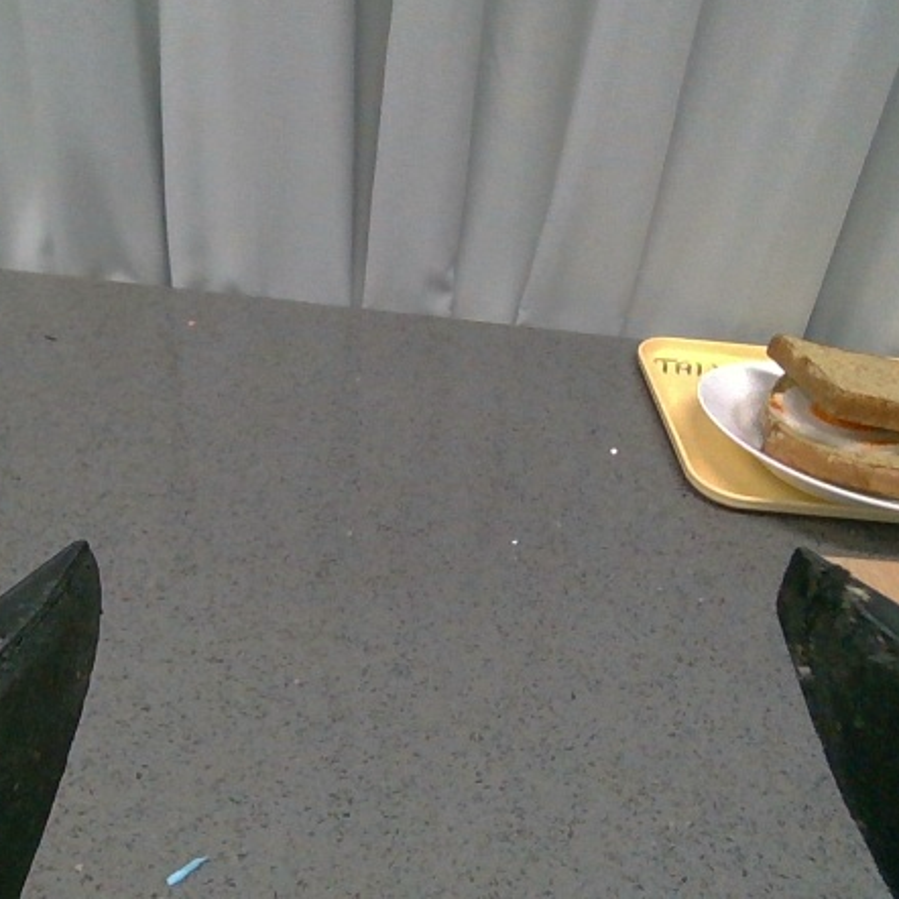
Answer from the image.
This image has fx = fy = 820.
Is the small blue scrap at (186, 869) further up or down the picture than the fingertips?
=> down
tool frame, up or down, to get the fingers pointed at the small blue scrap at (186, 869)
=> down
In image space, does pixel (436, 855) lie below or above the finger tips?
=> below
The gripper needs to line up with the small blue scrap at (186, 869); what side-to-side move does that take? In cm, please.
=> 7.7 left
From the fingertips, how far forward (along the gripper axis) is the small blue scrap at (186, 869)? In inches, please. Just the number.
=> 4.1
